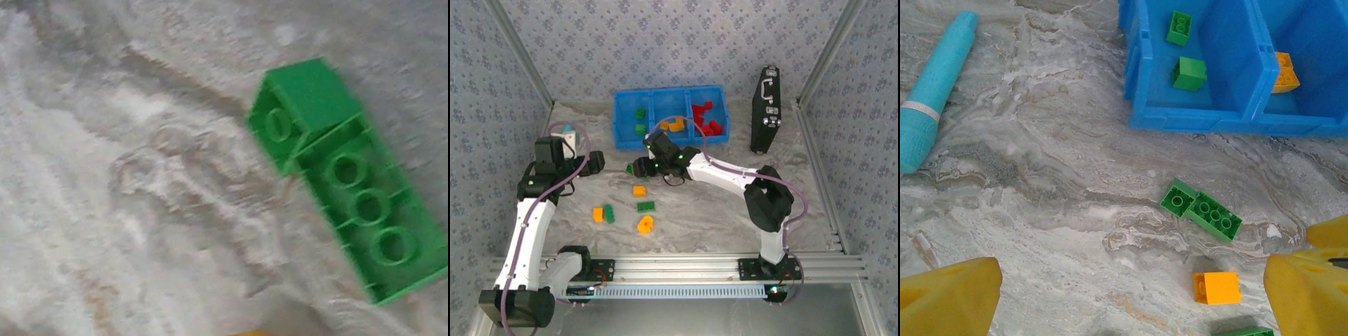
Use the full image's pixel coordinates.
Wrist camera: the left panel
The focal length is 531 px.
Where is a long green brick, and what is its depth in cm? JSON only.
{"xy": [370, 208], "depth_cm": 19.2}
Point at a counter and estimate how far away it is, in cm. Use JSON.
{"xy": [56, 174], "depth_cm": 28.9}
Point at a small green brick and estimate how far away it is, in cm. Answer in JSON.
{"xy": [299, 113], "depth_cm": 19.5}
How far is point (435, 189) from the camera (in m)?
0.199
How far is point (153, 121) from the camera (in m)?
0.264
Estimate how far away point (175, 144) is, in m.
0.256
